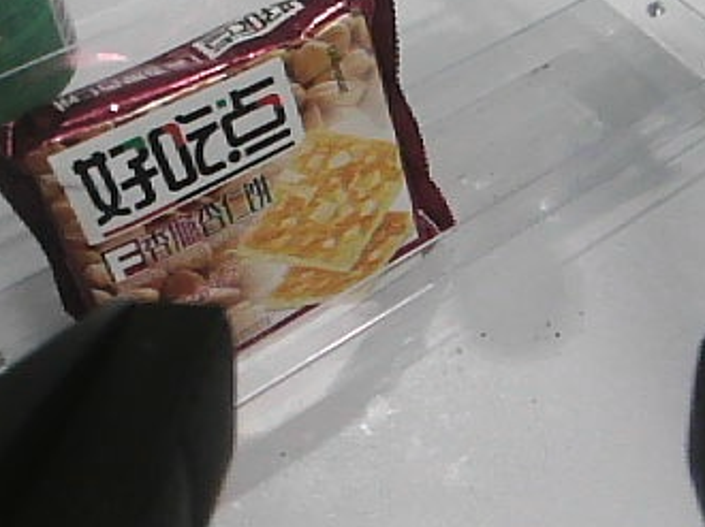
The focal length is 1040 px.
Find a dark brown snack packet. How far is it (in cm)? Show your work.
Position in the image: (242, 173)
Opposite edges: (51, 266), (408, 107)
Size in pixels = √((408 − 51)² + (266 − 107)²) = 391 px
Actual size ≈ 13.6 cm
Distance = focal length × actual size / size in pixels = 1040 × 13.6 / 391 = 36.2 cm
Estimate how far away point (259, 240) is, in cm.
37.2
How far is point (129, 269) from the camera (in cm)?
34.7
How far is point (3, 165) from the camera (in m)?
0.320
